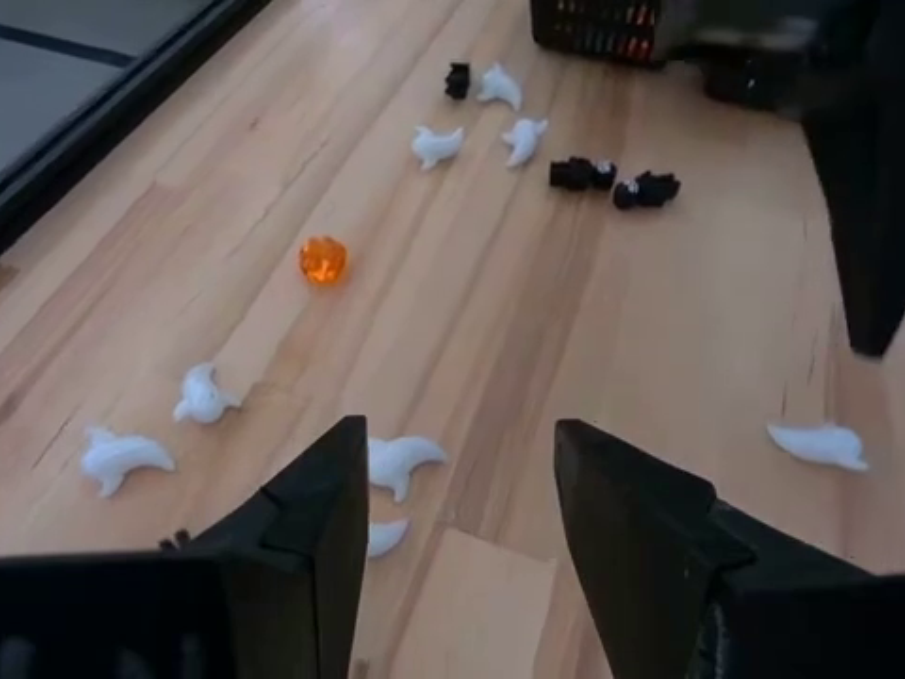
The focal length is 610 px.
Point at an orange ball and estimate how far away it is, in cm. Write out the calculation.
Pixel: (321, 255)
Endpoints: (323, 236), (323, 285)
Apparent size = 285 - 236 = 49 px
Actual size ≈ 2.3 cm
Distance from the camera = focal length * actual size / apparent size = 610 * 2.3 / 49 = 28.6 cm
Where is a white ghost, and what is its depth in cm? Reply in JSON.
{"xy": [526, 131], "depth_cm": 34.0}
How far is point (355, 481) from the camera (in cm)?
8.2
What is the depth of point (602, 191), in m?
0.33
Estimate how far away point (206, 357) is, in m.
0.27
